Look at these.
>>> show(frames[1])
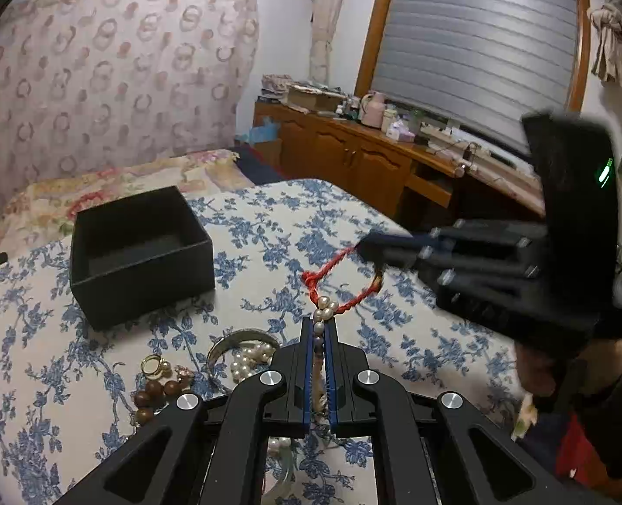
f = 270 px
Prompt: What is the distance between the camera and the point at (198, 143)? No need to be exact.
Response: 1907 mm

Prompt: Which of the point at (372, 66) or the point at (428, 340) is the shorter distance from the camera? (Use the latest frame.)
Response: the point at (428, 340)

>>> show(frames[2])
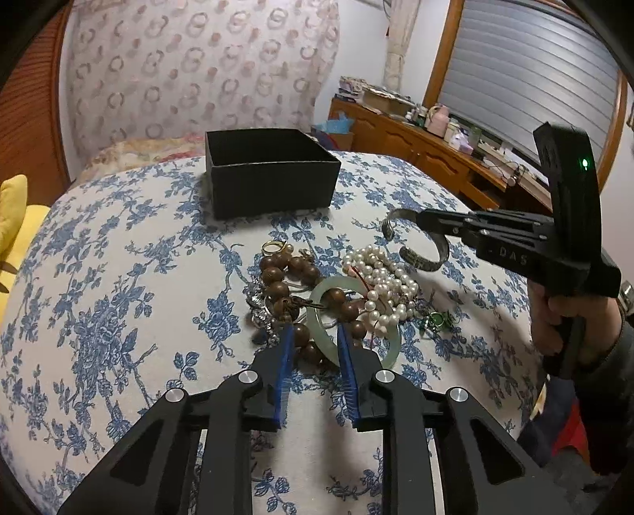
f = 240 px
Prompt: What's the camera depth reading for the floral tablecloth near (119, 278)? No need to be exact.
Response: 149 mm

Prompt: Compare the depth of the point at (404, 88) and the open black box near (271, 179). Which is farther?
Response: the point at (404, 88)

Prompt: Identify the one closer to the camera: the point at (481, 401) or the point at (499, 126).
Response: the point at (481, 401)

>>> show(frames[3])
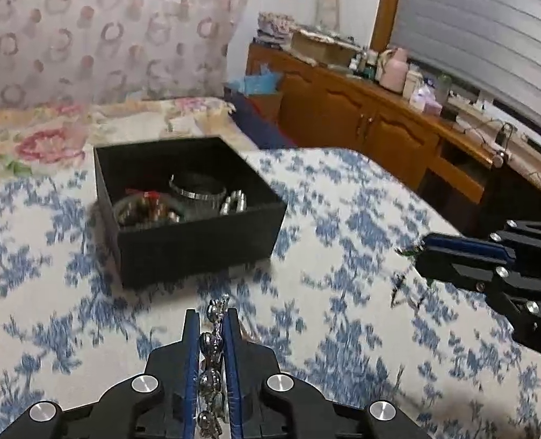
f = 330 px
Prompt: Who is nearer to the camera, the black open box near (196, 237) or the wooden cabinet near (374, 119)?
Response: the black open box

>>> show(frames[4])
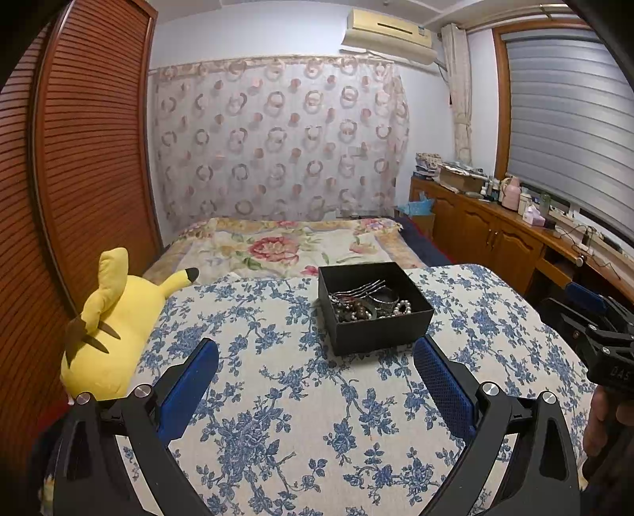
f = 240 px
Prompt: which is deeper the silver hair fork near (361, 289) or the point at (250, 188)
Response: the point at (250, 188)

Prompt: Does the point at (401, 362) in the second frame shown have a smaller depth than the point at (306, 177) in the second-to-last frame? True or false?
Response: true

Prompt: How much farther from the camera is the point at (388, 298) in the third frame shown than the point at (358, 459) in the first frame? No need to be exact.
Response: 141 mm

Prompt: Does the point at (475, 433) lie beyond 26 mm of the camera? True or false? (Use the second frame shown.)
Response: true

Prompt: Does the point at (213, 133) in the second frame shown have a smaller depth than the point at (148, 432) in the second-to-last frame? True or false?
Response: false

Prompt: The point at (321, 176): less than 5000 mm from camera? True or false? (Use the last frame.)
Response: true

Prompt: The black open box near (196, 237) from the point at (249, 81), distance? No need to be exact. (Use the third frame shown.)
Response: 1810 mm

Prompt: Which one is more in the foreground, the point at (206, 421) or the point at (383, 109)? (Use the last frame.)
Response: the point at (206, 421)

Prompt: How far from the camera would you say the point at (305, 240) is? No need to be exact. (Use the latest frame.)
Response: 1299 mm

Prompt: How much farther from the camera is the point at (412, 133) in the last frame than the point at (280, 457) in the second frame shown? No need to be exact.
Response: 1857 mm

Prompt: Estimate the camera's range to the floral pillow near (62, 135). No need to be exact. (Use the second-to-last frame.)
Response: 962 mm

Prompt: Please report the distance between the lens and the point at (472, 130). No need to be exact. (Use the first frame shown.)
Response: 1306 mm

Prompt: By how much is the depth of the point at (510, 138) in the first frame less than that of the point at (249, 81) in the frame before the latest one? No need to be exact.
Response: 696 mm

